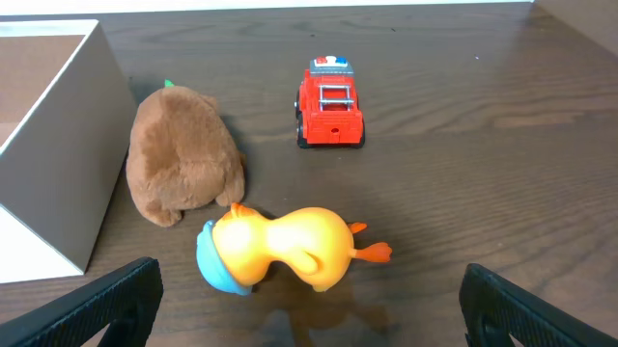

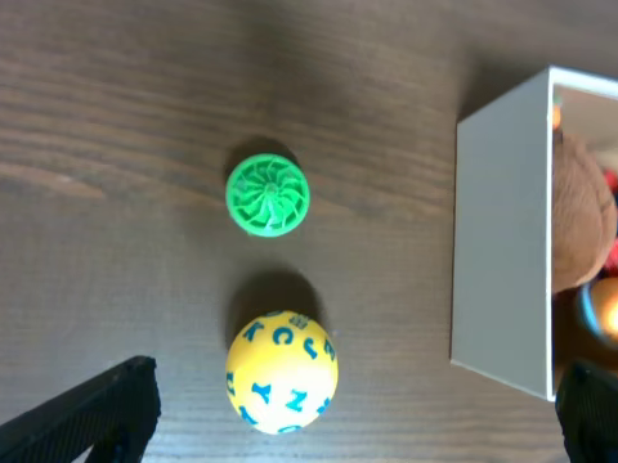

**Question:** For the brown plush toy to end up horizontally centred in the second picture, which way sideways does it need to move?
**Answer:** left

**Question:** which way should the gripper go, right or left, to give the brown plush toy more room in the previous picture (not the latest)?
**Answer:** right

